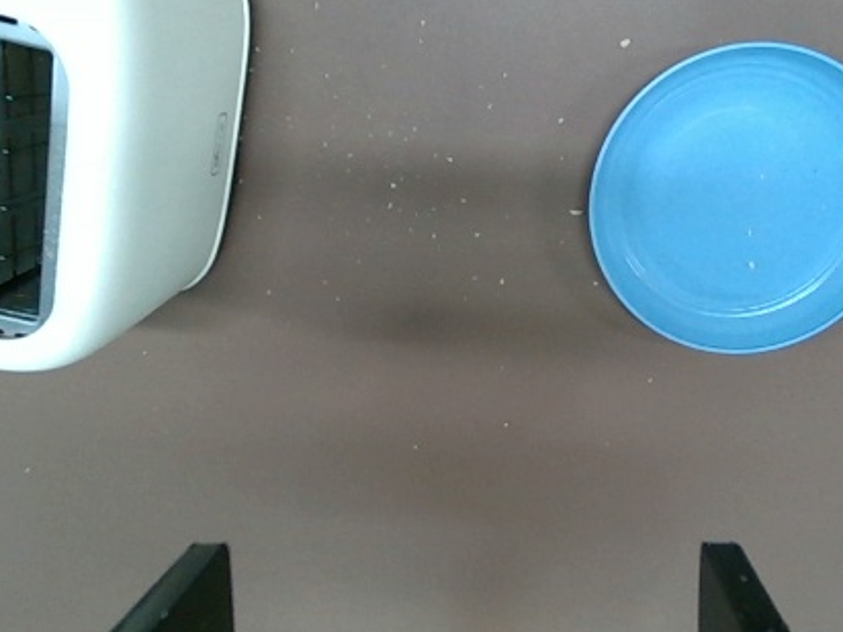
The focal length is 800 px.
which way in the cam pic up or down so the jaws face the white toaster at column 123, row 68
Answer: up
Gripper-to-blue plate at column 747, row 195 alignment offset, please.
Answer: right: 15.7 cm, up: 7.3 cm
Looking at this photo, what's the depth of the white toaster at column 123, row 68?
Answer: 34.5 cm
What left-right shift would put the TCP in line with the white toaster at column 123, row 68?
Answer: left: 16.3 cm
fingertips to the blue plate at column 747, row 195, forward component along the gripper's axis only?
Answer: 35.3 cm
